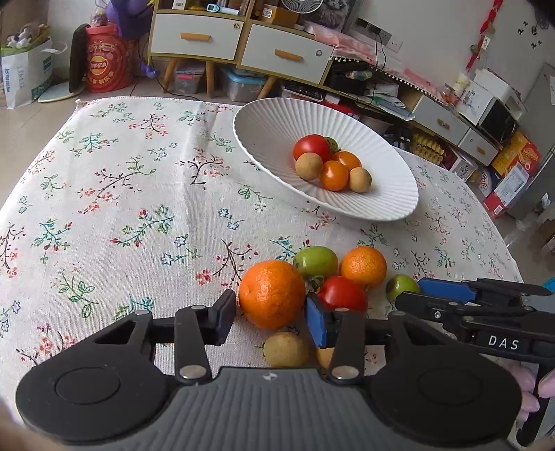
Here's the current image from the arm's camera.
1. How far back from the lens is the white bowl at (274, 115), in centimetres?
It's about 27.7 cm away.
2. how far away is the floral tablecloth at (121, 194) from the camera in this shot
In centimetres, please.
18.9 cm.
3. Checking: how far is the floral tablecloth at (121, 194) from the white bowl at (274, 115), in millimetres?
I'd say 189 mm.
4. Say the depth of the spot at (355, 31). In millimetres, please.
Looks like 952 mm.
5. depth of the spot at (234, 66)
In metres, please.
The depth is 0.949 m.
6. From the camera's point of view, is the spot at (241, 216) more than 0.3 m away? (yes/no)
No.
